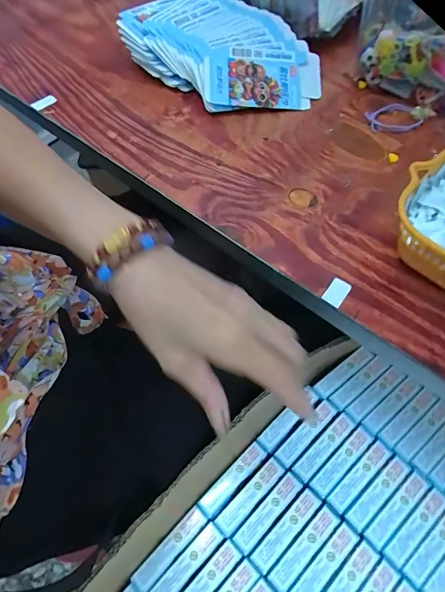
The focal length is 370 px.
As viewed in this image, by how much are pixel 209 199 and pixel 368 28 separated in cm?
31.7

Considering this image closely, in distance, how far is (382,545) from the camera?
0.379m

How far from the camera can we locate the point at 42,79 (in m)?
0.512

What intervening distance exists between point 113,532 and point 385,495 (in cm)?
28.0

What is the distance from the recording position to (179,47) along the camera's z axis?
0.485 m

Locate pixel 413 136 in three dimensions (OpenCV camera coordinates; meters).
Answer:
(0.222, -0.186, 0.434)

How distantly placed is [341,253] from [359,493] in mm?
261

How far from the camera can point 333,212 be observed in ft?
1.253

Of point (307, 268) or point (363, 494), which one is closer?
point (307, 268)

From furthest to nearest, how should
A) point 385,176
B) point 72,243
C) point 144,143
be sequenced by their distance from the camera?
point 144,143
point 385,176
point 72,243

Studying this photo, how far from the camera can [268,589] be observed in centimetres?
36.5

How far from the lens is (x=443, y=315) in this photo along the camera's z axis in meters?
0.323

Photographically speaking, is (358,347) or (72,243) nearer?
(72,243)

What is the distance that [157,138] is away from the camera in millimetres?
450

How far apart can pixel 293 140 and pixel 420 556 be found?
0.462 m

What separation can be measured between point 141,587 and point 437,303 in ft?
1.281

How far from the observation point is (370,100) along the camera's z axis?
467 mm

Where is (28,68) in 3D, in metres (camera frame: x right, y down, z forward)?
(-0.271, -0.319, 0.524)

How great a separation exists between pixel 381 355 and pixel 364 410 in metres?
0.076

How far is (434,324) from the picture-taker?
0.318 meters

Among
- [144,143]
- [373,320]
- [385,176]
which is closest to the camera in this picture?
[373,320]

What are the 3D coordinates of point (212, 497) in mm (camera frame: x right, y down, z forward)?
(-11, 219, 407)

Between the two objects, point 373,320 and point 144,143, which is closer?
point 373,320
